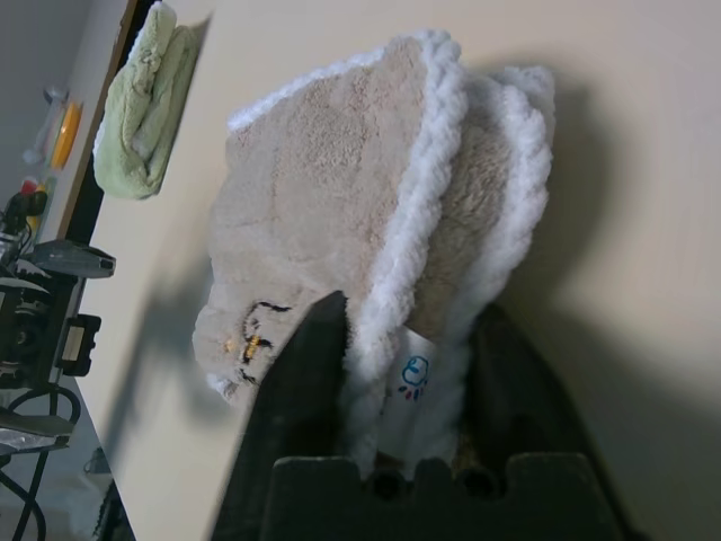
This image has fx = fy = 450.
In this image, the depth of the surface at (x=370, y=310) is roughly 92 mm.
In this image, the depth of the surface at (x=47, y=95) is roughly 2000 mm.
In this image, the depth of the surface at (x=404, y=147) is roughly 100 mm.
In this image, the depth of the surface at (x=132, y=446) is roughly 298 mm.
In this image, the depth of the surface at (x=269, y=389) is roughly 82 mm.
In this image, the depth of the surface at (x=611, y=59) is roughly 118 mm.
